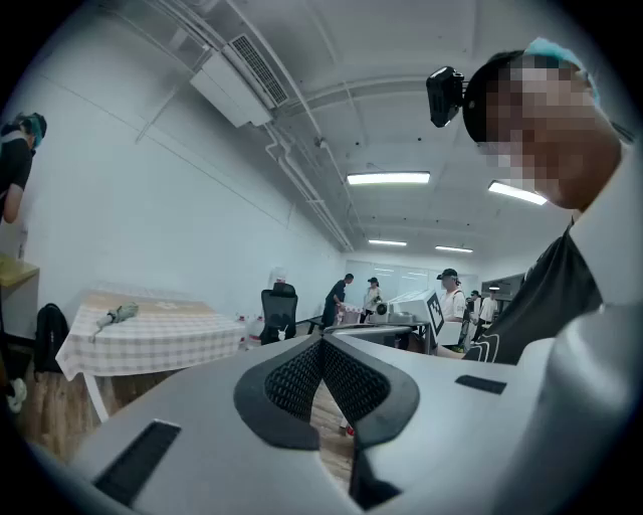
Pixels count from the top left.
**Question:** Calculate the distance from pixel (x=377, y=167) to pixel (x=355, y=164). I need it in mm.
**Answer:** 450 millimeters

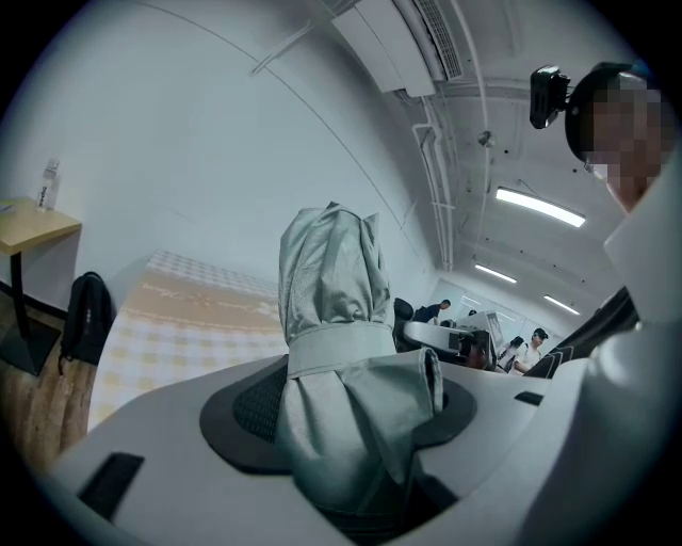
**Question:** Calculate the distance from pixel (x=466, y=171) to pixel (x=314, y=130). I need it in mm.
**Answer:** 2706 millimeters

